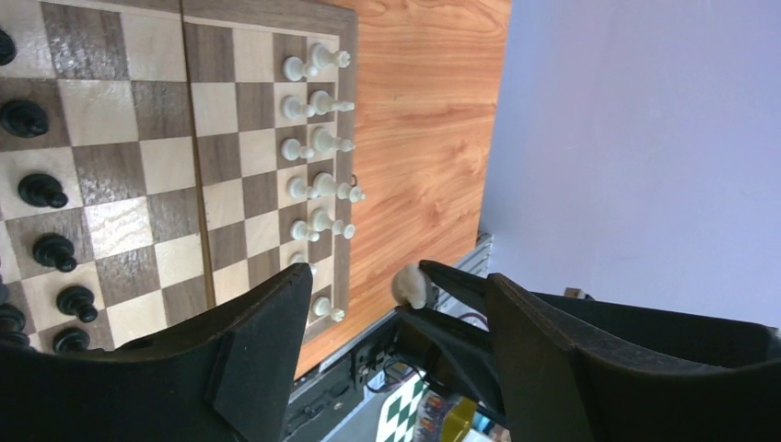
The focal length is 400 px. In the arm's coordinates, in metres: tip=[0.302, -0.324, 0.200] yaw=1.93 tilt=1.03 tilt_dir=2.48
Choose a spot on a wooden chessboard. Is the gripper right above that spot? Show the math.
Wooden chessboard: pixel (156, 82)
Spot straight below the gripper: (177, 190)
Error right in the image ≈ -0.001 m
Error up in the image ≈ 0.061 m
Image right, in the arm's axes = (cos(yaw), sin(yaw)) = (cos(1.93), sin(1.93)) = (-0.352, 0.936)
Image up, in the arm's axes = (-sin(yaw), cos(yaw)) = (-0.936, -0.352)
Move = error right * image right + error up * image up = -0.001 * (-0.352, 0.936) + 0.061 * (-0.936, -0.352) = (-0.057, -0.022) m
Target = tip + move = (0.302, -0.324) + (-0.057, -0.022) = (0.245, -0.346) m
Length of the move = sqrt((-0.057)^2 + (-0.022)^2) = 0.061 m
Lined up (within 0.02 m)? 0.061 >= 0.02, so no
